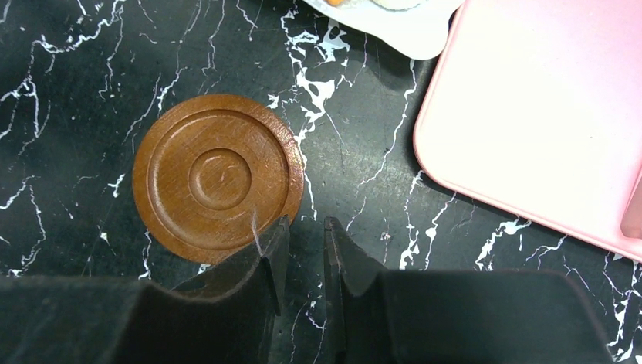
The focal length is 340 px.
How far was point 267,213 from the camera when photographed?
0.712 feet

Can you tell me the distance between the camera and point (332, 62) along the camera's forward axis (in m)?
0.232

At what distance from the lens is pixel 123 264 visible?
220 mm

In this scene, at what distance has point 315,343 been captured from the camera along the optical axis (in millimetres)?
221

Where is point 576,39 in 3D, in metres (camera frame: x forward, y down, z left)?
(0.236, -0.101, -0.182)

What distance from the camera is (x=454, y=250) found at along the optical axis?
0.228 meters

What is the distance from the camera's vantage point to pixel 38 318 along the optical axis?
0.103ft

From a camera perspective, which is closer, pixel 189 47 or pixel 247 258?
pixel 247 258

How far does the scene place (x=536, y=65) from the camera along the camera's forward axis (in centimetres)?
23.4

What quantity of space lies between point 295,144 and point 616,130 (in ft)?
0.742

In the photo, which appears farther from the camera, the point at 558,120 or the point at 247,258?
the point at 558,120

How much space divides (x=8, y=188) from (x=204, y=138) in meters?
0.135

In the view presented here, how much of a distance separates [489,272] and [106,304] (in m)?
0.039

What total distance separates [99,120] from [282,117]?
12.3cm

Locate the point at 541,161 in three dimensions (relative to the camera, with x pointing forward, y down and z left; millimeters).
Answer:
(230, -14, -153)

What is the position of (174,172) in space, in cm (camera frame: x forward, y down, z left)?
(21.6, -0.6, 9.4)

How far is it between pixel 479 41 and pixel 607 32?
0.094 m

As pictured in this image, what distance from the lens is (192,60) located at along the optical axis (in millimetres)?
229

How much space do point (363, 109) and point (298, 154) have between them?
0.056m

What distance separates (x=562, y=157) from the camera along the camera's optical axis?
0.231m
